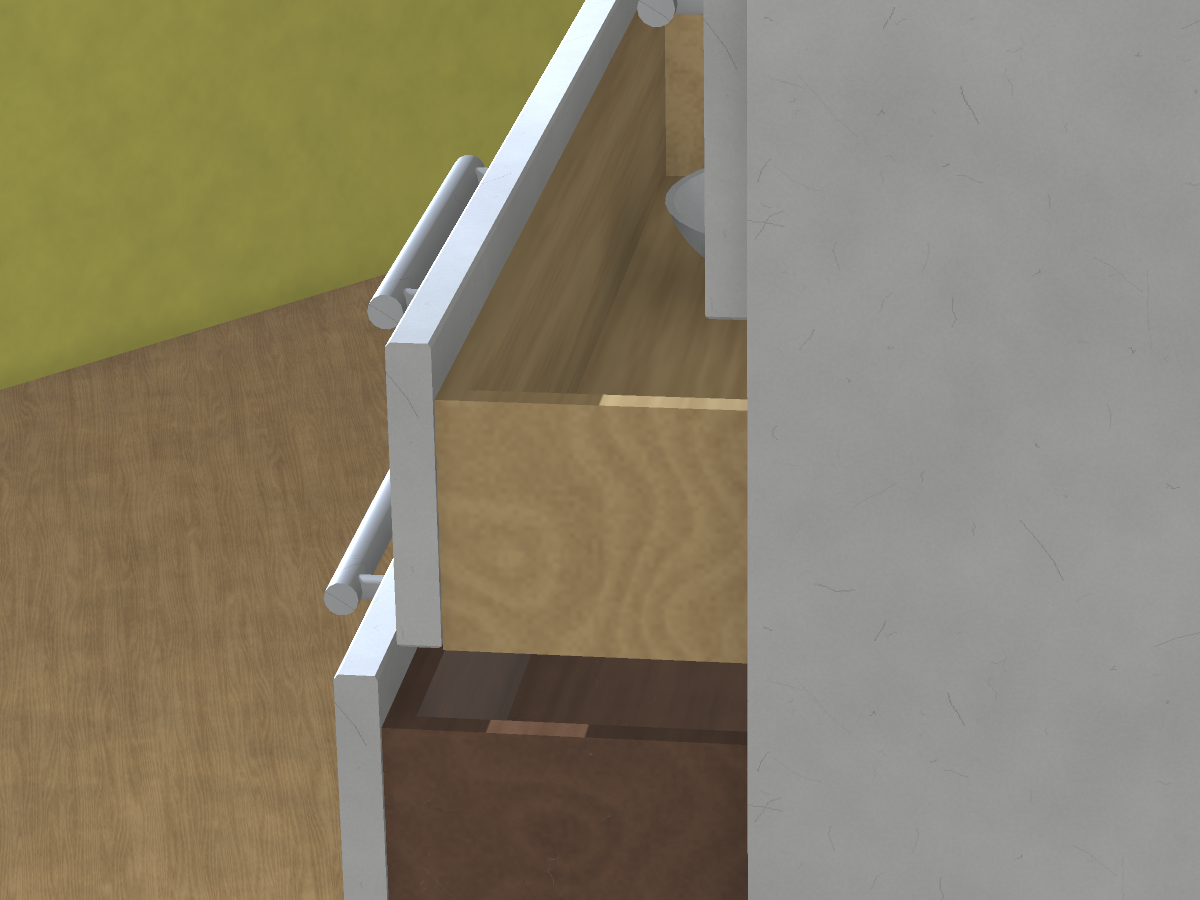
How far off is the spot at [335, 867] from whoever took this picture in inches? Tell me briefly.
Maybe 120.3 inches.
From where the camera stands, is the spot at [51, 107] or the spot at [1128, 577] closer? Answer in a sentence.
That's the spot at [1128, 577].
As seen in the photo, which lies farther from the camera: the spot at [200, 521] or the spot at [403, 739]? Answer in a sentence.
The more distant is the spot at [200, 521].
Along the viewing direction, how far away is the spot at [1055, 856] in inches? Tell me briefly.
Approximately 36.2 inches.
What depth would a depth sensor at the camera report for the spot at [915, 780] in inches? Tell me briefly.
Estimated at 36.1 inches.
